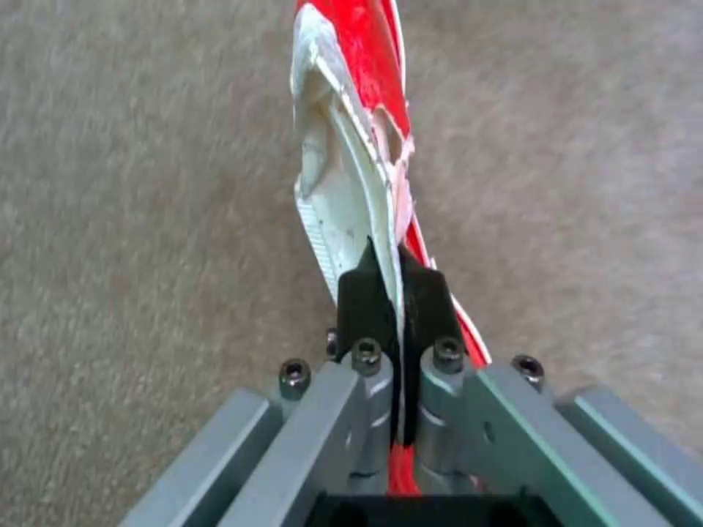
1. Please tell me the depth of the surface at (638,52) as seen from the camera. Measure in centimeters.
27.4 cm
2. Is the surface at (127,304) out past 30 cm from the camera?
no
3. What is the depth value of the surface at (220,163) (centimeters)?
18.5 cm
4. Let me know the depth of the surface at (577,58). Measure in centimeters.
25.8 cm
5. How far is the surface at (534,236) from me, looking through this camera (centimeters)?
22.2 cm
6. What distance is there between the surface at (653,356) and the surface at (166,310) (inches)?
11.3 in
